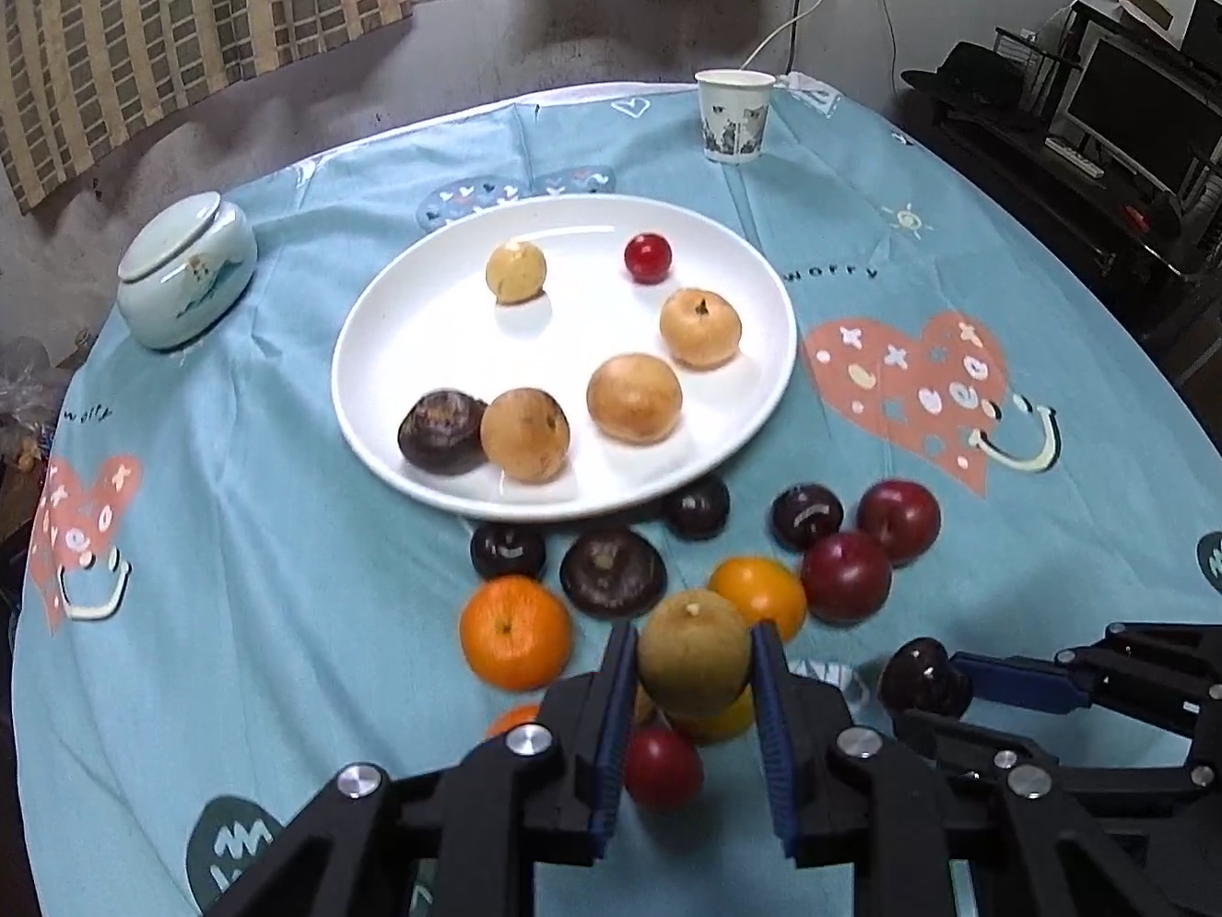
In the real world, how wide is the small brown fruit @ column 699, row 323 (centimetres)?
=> About 4.4cm across.
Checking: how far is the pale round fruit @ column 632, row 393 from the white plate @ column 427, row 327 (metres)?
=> I'd say 0.156m.
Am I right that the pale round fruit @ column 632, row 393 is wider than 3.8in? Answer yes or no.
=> No.
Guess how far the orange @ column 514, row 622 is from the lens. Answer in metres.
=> Close to 0.199m.
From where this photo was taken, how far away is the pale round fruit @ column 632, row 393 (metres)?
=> Depth: 0.254m.
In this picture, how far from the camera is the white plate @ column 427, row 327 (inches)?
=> 12.2in, roughly.
